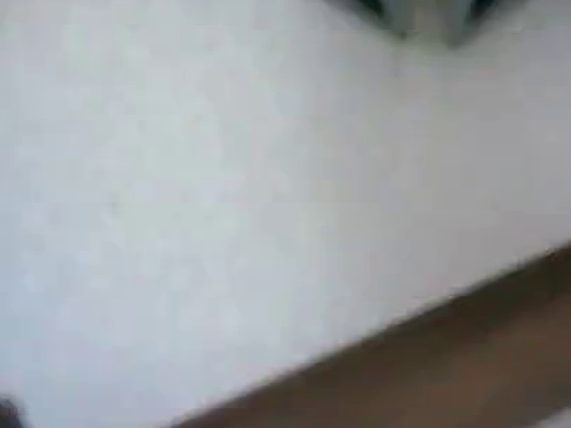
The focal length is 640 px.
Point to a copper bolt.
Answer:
(383, 394)

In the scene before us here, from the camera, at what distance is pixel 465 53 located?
121 millimetres

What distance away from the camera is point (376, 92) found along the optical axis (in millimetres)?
123

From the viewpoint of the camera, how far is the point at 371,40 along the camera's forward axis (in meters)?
0.12

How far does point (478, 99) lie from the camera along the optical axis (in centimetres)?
12.6
